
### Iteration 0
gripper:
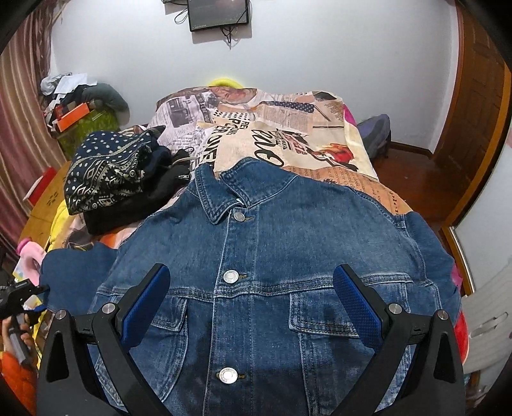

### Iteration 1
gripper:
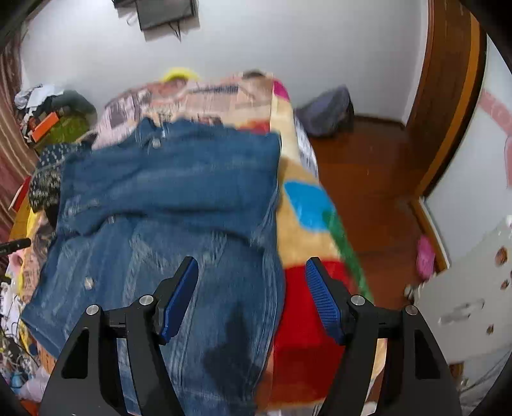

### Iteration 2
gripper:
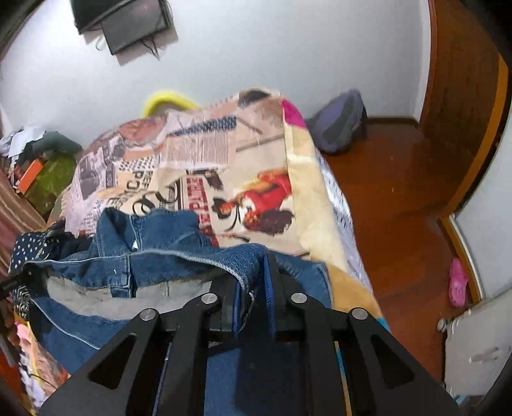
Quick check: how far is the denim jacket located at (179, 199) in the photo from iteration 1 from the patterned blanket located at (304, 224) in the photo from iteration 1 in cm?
My estimate is 16.8 cm.
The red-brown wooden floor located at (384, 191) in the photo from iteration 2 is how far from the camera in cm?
90.1 cm.
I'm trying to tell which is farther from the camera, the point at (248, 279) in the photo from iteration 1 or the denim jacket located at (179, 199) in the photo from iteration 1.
Probably the denim jacket located at (179, 199) in the photo from iteration 1.
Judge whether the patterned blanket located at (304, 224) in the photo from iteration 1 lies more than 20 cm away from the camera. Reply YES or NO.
YES
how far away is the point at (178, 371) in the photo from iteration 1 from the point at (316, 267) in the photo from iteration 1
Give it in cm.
It comes to 14.5 cm.
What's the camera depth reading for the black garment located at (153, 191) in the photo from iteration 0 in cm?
33.7 cm or so.
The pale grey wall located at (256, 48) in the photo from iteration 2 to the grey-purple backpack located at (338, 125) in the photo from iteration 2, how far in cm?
They're about 67.6 cm apart.
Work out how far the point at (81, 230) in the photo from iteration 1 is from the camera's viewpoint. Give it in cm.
Approximately 24.6 cm.
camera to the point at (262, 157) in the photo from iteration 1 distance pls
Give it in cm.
Looks like 27.6 cm.
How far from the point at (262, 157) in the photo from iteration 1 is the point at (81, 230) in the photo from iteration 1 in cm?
approx 32.4 cm
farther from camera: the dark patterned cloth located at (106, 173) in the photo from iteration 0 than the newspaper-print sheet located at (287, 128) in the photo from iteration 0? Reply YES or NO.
NO
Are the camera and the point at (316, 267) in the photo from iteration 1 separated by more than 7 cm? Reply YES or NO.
YES
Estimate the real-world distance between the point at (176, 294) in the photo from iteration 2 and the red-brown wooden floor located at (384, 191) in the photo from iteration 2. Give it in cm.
110.2 cm
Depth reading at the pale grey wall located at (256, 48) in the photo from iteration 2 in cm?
About 86.3 cm from the camera.
